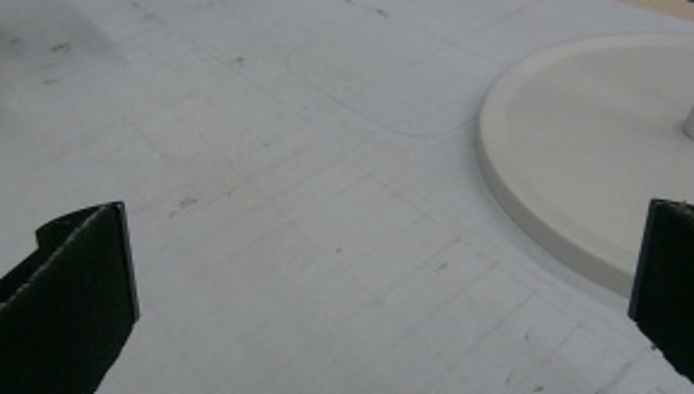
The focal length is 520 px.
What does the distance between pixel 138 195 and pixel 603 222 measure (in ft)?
0.70

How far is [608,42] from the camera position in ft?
1.05

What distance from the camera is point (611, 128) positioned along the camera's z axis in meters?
0.26

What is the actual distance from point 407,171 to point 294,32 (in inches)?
7.15

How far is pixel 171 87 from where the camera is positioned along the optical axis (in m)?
0.34

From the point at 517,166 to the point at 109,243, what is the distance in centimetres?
19.8

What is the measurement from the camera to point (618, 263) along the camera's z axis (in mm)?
199

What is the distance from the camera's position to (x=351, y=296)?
0.20m

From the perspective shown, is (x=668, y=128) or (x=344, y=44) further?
(x=344, y=44)

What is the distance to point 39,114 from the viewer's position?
12.83 inches

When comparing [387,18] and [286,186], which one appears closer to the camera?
[286,186]

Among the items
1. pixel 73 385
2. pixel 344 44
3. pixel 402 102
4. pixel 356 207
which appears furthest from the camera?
pixel 344 44

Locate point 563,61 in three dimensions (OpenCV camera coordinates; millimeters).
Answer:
(126, -80, 311)

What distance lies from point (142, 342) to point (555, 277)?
15.9 cm

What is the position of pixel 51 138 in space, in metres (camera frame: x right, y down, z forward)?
(-0.177, -0.035, 0.304)

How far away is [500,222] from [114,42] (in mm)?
330

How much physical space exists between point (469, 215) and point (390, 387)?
9.0cm

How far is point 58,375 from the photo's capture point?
67 millimetres

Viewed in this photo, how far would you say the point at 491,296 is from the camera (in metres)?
0.20

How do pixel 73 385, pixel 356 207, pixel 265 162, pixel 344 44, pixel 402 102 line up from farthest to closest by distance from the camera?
1. pixel 344 44
2. pixel 402 102
3. pixel 265 162
4. pixel 356 207
5. pixel 73 385

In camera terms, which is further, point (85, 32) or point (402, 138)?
point (85, 32)

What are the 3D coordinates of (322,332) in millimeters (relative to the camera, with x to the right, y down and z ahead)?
(-9, 50, 192)

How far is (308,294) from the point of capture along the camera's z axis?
0.675 feet
